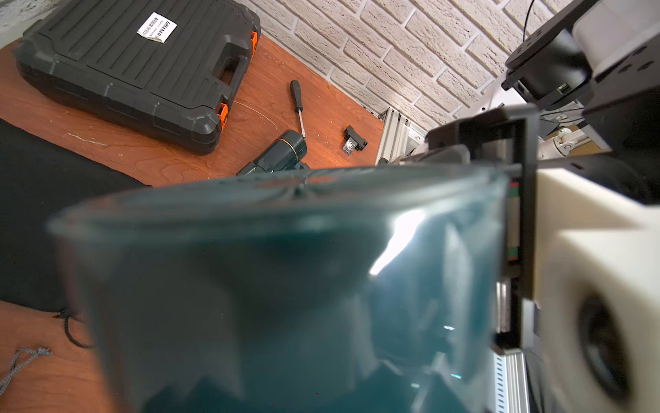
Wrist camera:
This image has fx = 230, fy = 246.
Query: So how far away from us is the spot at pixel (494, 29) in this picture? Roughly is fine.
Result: 54 centimetres
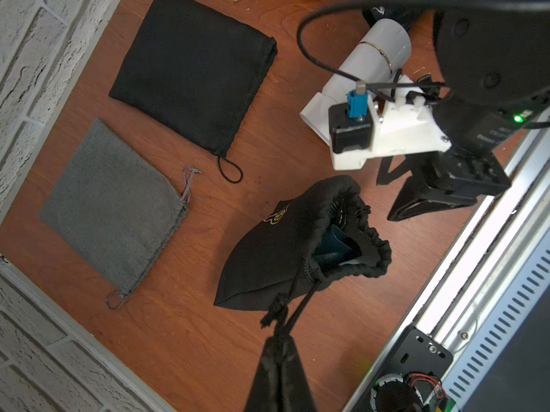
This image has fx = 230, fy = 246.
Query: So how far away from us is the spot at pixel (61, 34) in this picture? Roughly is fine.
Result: 44 centimetres
